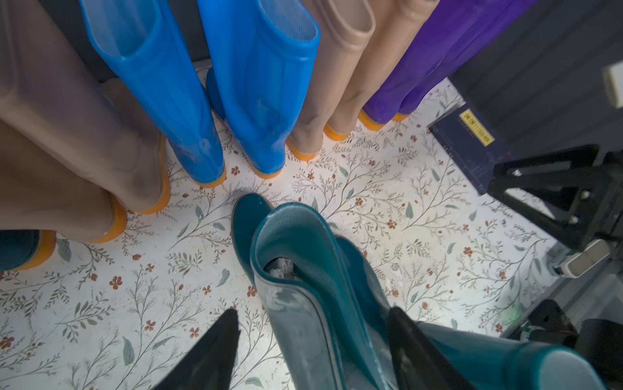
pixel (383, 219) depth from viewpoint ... 16.7 in.
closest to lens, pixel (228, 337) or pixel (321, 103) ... Pixel (228, 337).
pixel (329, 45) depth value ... 8.3 in.
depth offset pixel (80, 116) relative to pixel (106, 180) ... -2.1 in.
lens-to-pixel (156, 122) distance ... 8.2 in.
